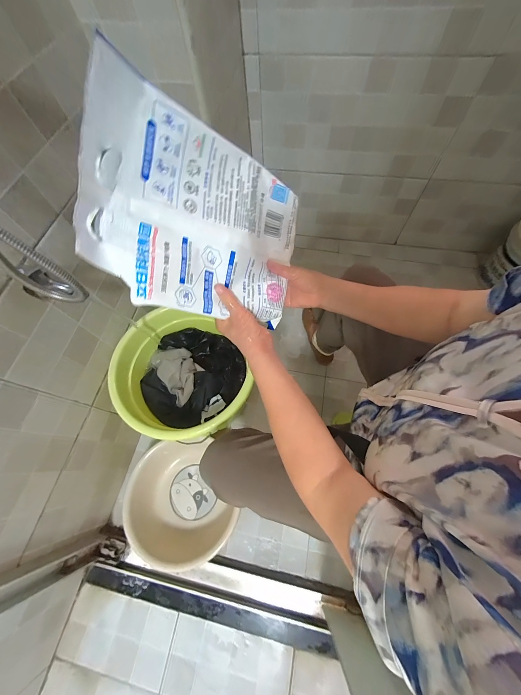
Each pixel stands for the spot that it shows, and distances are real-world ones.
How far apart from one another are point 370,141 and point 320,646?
1467 mm

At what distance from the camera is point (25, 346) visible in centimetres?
45.1

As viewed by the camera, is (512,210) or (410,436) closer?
(410,436)

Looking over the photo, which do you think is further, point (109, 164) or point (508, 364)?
point (109, 164)

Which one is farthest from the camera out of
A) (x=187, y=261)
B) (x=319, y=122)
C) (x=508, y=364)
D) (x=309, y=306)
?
(x=319, y=122)

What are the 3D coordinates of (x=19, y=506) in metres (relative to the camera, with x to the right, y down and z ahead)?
(-0.462, 0.304, 0.485)

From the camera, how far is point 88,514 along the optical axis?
0.68 meters

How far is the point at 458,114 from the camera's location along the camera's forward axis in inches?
29.19

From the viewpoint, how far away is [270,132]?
862 millimetres

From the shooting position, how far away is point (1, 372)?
0.42 m

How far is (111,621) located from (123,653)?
0.244ft

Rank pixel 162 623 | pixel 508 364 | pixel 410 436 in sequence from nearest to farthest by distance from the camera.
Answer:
pixel 508 364
pixel 410 436
pixel 162 623

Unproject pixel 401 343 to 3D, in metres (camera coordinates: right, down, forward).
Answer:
(0.280, -0.008, 0.502)

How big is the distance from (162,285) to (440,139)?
1.03 meters

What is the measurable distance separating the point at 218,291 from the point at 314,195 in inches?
34.23

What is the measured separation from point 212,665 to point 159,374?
28.43 inches

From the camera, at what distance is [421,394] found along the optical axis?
295mm

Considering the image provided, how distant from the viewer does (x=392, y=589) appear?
184 millimetres

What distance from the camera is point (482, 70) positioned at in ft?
2.24

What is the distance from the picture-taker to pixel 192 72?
1.598ft

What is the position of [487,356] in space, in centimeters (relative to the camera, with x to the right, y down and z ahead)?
(22.5, 0.8, 25.0)

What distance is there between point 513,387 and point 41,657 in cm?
110.6
